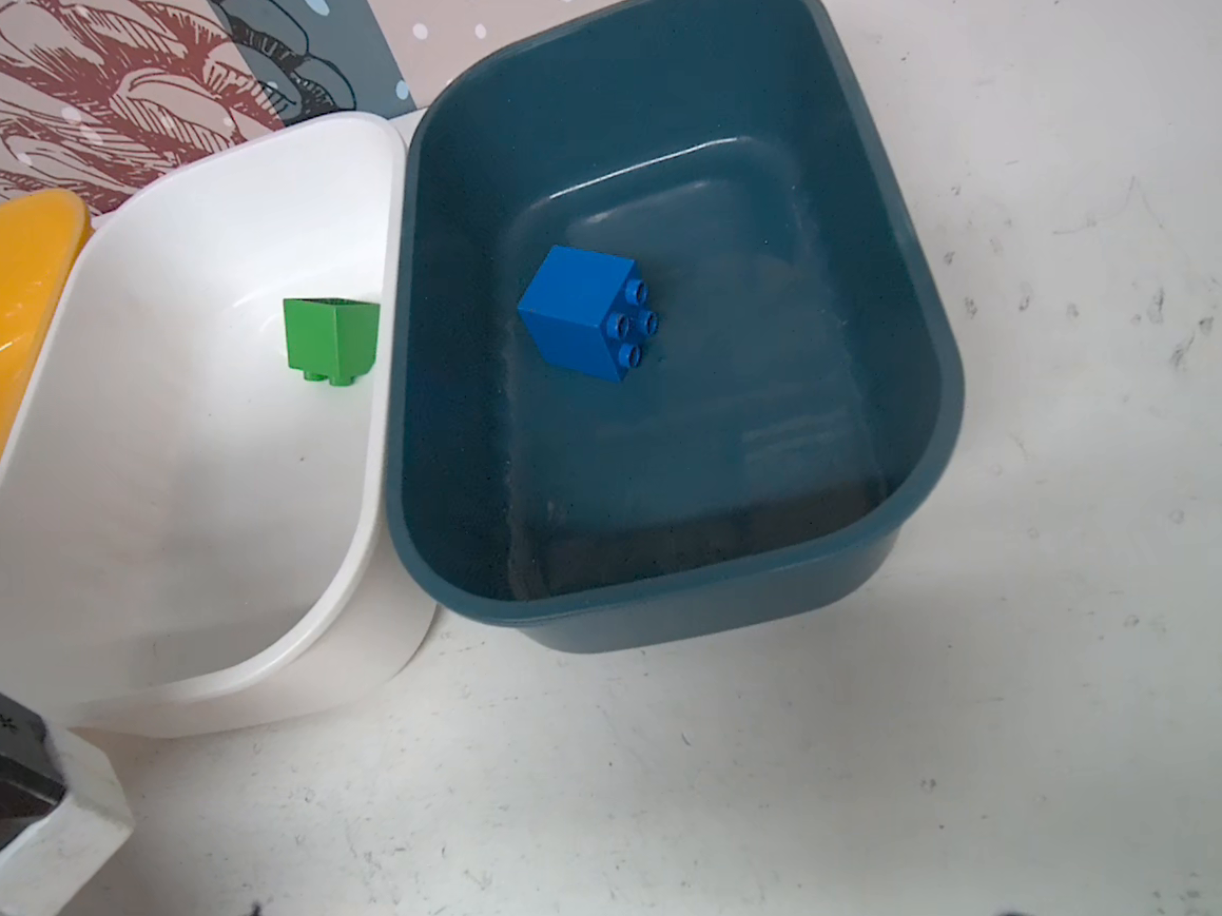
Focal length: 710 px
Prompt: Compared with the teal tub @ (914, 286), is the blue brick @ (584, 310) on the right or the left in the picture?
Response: Left

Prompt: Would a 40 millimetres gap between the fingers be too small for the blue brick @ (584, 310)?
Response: Yes

